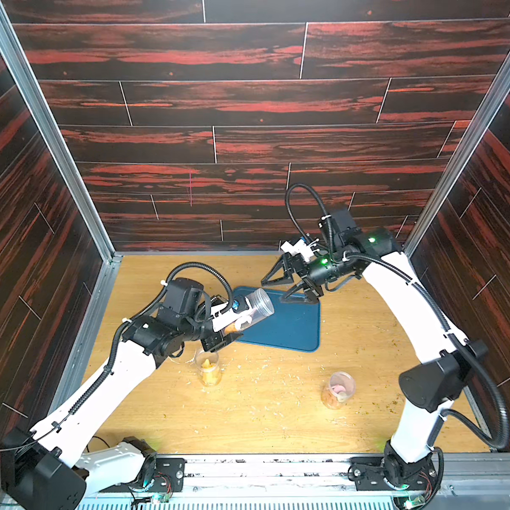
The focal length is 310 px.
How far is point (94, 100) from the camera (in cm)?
81.8
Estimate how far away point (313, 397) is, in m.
0.867
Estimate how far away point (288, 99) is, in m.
0.811
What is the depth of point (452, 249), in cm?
98.6
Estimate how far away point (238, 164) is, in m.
0.946
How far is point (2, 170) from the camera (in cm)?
72.1
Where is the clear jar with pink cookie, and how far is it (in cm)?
(340, 390), 83.7 cm
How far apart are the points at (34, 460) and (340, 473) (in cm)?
65.9
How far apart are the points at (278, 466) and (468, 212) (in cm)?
89.6
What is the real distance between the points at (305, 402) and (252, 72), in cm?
86.6
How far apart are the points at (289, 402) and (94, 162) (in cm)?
92.6
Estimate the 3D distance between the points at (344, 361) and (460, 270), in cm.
45.4
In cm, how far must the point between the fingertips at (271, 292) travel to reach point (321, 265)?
13.4
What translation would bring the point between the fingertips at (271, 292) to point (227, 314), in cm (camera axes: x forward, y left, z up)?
-8.5, 9.8, -4.1
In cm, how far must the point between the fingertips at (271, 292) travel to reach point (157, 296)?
26.0
